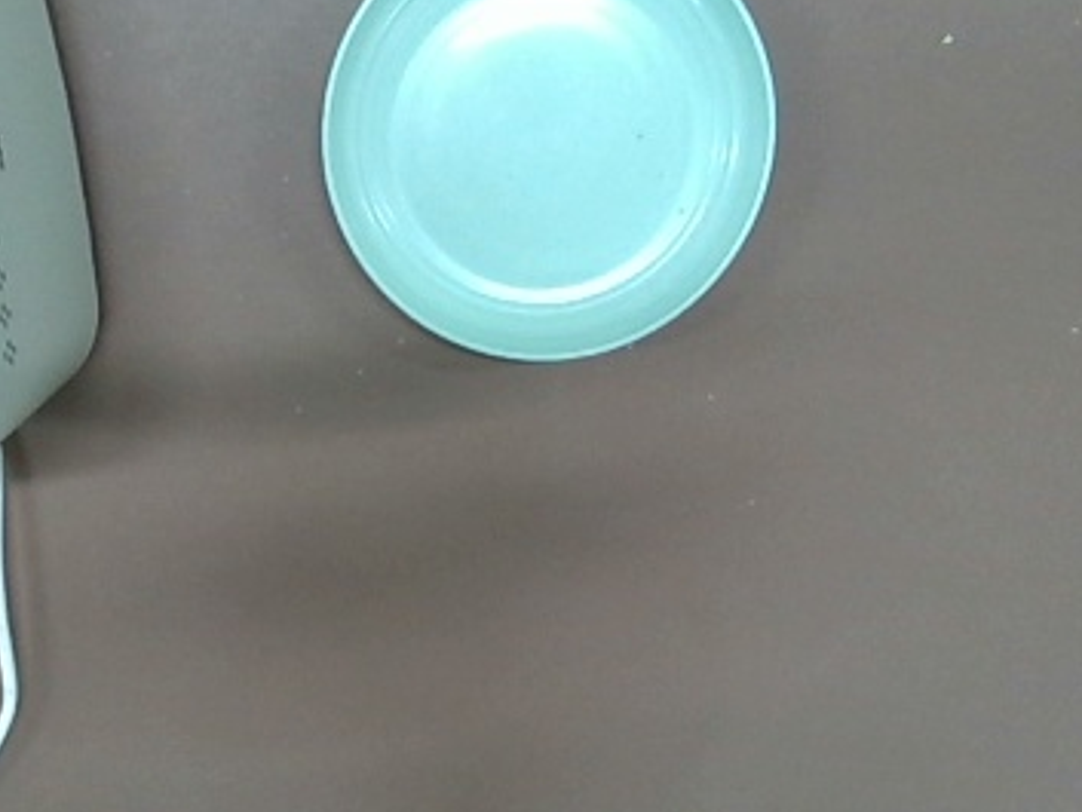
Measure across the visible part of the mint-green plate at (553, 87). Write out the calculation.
Actual size ≈ 19.9 cm
Edges: (323, 130), (773, 130)
Size in pixels = 773 - 323 = 450 px
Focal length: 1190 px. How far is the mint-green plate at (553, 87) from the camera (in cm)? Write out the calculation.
Distance from the camera = focal length × actual size / size in pixels = 1190 × 19.9 / 450 = 52.6 cm
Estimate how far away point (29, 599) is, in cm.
60.1
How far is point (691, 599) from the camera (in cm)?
60.4
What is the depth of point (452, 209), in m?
0.545
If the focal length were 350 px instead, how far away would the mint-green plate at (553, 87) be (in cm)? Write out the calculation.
Distance from the camera = focal length × actual size / size in pixels = 350 × 19.9 / 450 = 15.5 cm
